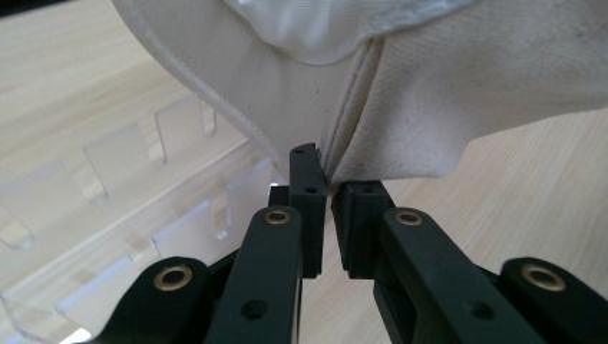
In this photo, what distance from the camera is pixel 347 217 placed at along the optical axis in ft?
0.289

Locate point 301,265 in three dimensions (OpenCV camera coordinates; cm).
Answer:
(-0.1, 2.1, 7.1)

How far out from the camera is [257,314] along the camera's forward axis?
0.170ft

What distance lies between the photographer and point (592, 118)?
0.319m

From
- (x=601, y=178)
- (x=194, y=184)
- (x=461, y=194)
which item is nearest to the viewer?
(x=194, y=184)

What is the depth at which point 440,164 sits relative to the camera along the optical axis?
0.099 metres

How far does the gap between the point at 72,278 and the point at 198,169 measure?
0.099 metres

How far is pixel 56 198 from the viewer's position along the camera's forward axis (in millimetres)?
161

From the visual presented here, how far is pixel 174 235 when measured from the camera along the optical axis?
13.7 centimetres

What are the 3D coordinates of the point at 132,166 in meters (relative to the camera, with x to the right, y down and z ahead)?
(-0.101, -0.003, 0.183)

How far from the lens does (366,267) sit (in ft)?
0.291

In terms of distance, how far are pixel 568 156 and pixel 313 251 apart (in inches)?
12.29

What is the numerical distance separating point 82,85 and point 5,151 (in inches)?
3.16

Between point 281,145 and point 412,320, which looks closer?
point 412,320

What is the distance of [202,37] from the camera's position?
0.507 ft

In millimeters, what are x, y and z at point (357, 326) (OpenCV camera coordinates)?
(31, 90, 182)

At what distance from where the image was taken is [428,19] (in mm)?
67

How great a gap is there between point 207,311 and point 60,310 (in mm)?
91

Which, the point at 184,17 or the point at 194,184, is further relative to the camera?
the point at 194,184

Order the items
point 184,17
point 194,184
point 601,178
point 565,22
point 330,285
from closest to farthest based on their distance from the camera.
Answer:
point 565,22, point 184,17, point 330,285, point 194,184, point 601,178

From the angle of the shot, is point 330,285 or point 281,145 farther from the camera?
point 330,285
